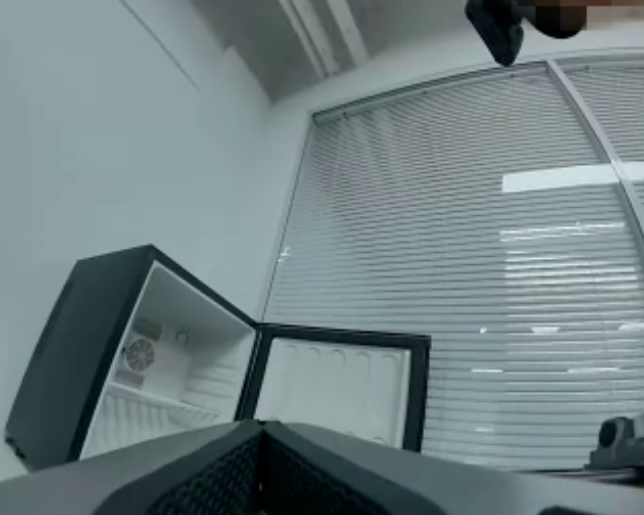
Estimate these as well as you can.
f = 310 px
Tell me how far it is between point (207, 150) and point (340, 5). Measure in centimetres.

102.1 centimetres

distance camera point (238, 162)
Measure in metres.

1.353 metres

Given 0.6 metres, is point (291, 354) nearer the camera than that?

no

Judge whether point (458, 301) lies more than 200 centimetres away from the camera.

no

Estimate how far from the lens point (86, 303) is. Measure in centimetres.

51.2 centimetres

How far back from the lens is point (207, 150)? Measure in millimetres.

1179 millimetres

